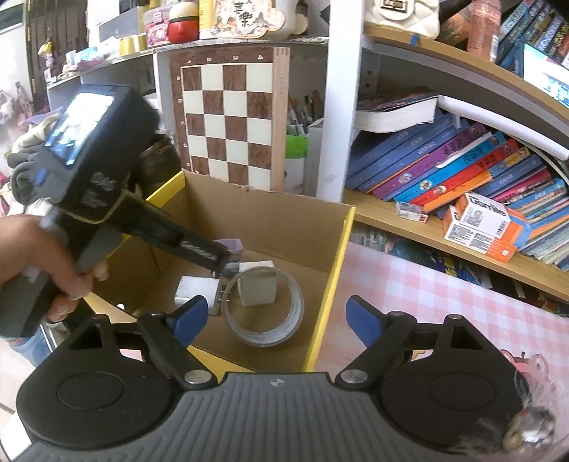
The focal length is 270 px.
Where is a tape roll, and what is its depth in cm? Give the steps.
Pixel: (287, 328)
Edges: (245, 271), (283, 341)
Apparent span = sqrt((283 - 245)**2 + (341 - 271)**2) = 80 px
Actual span ~ 8.5 cm
Distance from the camera = focal length * actual span / apparent span = 270 * 8.5 / 80 = 28.7 cm
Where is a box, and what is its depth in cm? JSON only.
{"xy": [277, 226], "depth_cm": 35.1}
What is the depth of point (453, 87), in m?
0.394
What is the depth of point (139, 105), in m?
0.114
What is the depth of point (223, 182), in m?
0.338
